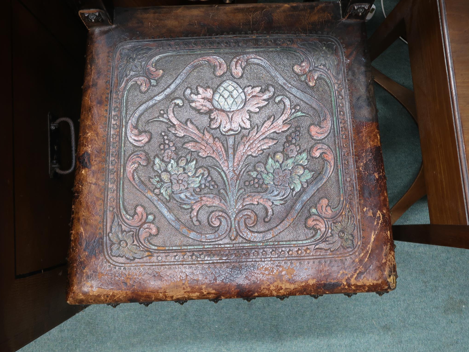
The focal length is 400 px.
**Can you tell how far the wooden side panel at (x=438, y=113) is from the camera?**
Approx. 59.8 centimeters

**Tell me the distance from the camera to the surface at (x=255, y=256).**
Approx. 60.1 centimeters

**From the wooden side panel at (x=438, y=113), how far is the embossed leather chair seat at (x=228, y=158)?**
Approx. 31.9 centimeters

**What's the range from the camera to the surface at (x=467, y=165)?**
Approx. 55.9 centimeters

**Distance, the surface at (x=352, y=58) to the surface at (x=260, y=53)?**
Approx. 14.5 centimeters

**Checking: how far is the embossed leather chair seat at (x=228, y=158) from my camera right now?**
Approx. 61.1 centimeters

**From this vantage point, how far off is the surface at (x=260, y=53)?**
Approx. 63.6 centimeters

